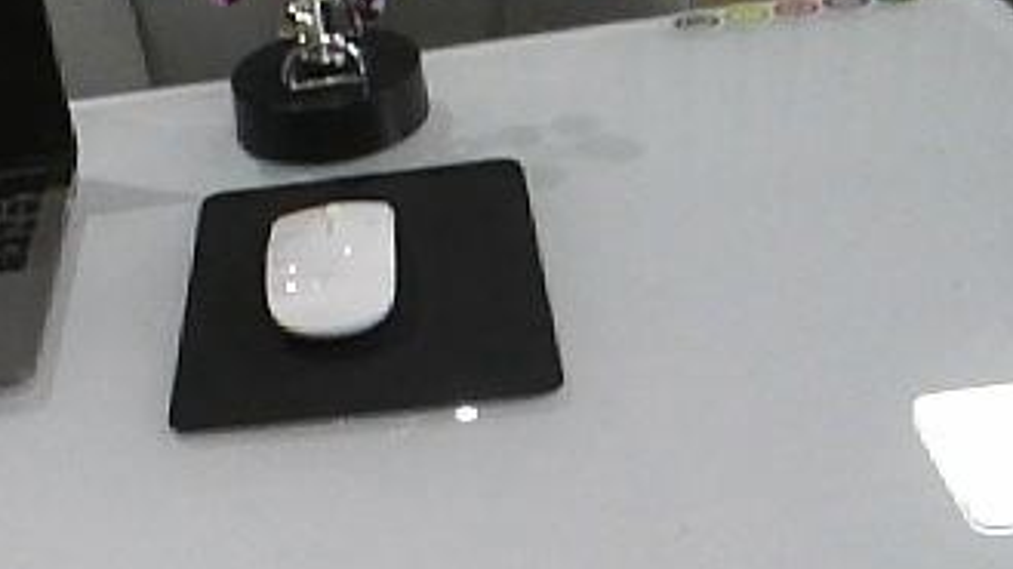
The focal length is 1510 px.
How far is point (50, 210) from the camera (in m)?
0.769
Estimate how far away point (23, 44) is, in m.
0.785
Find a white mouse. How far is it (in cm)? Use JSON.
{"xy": [334, 253], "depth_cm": 67.0}
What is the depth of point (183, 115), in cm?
85.8
